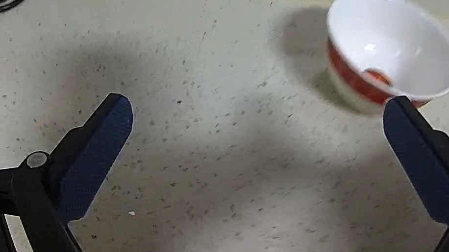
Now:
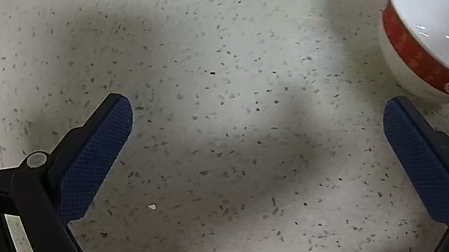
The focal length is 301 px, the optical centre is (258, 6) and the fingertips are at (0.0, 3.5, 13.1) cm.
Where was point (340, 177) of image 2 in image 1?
[292, 186]
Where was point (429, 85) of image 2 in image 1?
[370, 102]
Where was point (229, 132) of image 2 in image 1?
[193, 151]
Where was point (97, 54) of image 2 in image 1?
[82, 89]
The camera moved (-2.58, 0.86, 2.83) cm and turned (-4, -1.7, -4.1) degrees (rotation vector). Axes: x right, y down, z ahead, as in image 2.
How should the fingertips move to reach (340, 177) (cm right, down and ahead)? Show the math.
In image 1: (292, 186)
Lens distortion: too large to triangulate
Depth by eye ≈ 14.0 cm
Right of the camera ≈ 4.4 cm
Down from the camera ≈ 9.3 cm
From the fingertips = (right, down, depth) - fingertips = (4.4, 9.3, 14.0) - (0.0, 3.5, 13.1) = (4.4, 5.8, 0.9) cm
Would closing now pinch that exact spot? no
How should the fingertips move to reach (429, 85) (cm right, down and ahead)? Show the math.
In image 1: (370, 102)
Lens distortion: too large to triangulate
Depth by eye ≈ 14.6 cm
Right of the camera ≈ 9.6 cm
Down from the camera ≈ 4.4 cm
From the fingertips = (right, down, depth) - fingertips = (9.6, 4.4, 14.6) - (0.0, 3.5, 13.1) = (9.6, 0.9, 1.5) cm
Would closing now pinch that exact spot? no
